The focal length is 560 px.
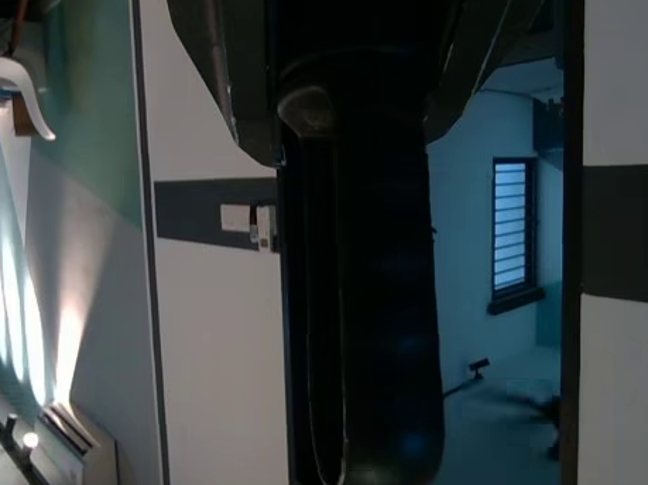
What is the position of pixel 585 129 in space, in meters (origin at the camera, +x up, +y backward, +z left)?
(0.150, -0.760, -0.341)

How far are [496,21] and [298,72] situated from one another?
2.4 centimetres

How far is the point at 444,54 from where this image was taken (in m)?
0.071

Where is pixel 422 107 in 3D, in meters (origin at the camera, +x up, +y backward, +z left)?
(0.017, -0.070, -0.012)

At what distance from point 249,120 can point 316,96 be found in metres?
0.015

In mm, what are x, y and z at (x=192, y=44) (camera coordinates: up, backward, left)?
(25, -68, 16)

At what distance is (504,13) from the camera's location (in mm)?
66

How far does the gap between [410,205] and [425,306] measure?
0.038 feet

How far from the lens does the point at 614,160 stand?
2.414ft

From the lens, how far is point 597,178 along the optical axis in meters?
0.755

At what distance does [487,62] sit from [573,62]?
2.582ft

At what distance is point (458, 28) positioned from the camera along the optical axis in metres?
0.066

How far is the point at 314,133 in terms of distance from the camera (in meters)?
0.071

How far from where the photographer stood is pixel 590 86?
744 millimetres

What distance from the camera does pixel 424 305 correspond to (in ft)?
0.213

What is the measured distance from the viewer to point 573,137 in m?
0.776
